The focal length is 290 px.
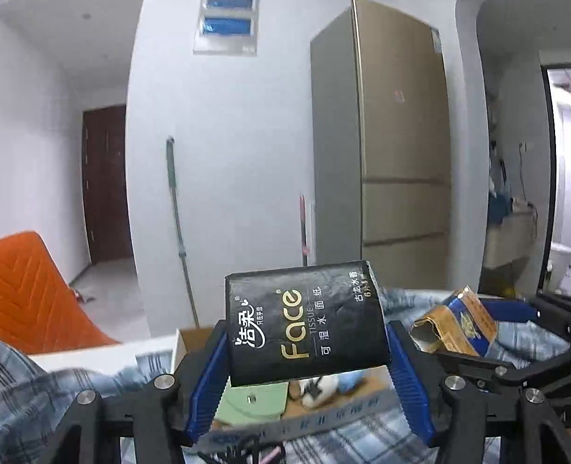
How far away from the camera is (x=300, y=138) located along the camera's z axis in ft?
4.790

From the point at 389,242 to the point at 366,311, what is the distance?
1.102m

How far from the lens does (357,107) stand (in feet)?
3.383

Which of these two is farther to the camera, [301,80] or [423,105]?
[301,80]

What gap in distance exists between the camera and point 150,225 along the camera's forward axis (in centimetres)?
128.0

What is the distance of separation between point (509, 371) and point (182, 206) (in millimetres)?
1378

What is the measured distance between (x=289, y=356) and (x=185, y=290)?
1.401 m

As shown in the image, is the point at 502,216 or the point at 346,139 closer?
the point at 346,139

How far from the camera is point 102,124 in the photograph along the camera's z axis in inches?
125.03

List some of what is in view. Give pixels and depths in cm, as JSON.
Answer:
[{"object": "light blue packet", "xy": [354, 377], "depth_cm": 28.7}, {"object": "pale green snap-button pouch", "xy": [249, 402], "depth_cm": 25.6}]

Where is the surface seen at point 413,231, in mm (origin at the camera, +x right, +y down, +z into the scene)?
(556, -9, 1168)

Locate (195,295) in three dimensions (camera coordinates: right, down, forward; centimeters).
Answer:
(-46.2, 31.8, 139.7)

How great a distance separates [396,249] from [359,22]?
0.989m

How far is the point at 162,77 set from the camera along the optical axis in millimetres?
1178

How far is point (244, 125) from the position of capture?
4.450 ft

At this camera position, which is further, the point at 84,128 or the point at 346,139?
the point at 84,128

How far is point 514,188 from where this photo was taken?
6.483 ft

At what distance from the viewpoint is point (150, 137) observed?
3.992 ft
